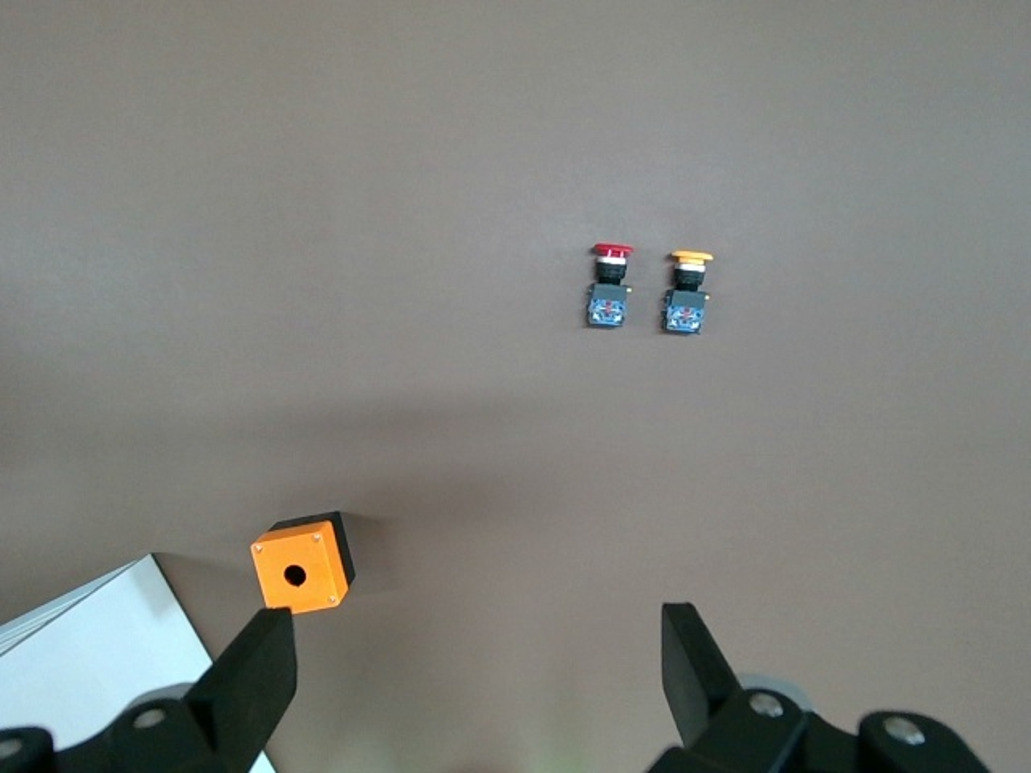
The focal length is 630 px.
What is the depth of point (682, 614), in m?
0.142
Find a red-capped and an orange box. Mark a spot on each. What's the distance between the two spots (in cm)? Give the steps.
Red-capped: pixel (609, 250), depth ~ 58.9 cm
Orange box: pixel (302, 556), depth ~ 59.9 cm
Gap in the image plane ~ 41.5 cm
Depth gap = 59.9 - 58.9 = 1.0 cm
Total distance = sqrt(gap in the image plane**2 + depth gap**2) = sqrt(41.5**2 + 1.0**2) = 41.5 cm
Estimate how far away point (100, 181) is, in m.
0.611
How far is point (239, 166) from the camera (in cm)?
60.8
